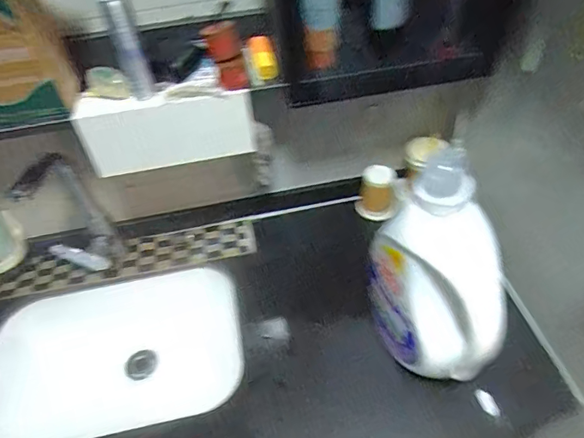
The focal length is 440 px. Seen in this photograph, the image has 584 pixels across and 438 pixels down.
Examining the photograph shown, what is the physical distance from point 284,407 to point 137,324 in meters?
0.329

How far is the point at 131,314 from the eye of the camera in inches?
33.70

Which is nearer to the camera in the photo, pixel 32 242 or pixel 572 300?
pixel 572 300

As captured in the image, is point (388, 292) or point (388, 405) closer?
point (388, 292)

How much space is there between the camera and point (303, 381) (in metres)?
0.821

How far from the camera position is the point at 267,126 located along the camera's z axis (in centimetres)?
66.1

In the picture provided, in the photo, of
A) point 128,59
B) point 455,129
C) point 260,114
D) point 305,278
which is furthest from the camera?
point 305,278

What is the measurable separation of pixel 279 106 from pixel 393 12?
198 millimetres

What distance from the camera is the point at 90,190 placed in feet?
2.541

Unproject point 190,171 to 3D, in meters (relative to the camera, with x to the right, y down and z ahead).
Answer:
(-0.178, -0.083, 0.766)

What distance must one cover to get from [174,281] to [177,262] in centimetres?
4.2

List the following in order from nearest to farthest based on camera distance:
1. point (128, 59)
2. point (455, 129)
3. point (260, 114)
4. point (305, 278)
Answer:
point (128, 59) → point (260, 114) → point (455, 129) → point (305, 278)

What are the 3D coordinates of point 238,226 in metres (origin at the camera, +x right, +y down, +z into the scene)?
(-0.109, 0.016, 0.891)

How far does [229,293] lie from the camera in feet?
2.864

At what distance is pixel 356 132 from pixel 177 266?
1.399ft

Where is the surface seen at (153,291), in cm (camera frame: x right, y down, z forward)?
(-27.1, 14.3, 85.7)

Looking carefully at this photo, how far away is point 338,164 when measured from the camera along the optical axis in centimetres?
87.3

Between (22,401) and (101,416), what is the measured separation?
0.143 meters

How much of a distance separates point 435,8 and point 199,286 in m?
0.631

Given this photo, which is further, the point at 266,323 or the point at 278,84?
the point at 266,323

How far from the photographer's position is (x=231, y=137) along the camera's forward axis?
648mm

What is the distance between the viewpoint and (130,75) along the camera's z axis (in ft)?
1.907

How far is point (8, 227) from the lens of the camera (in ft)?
2.685
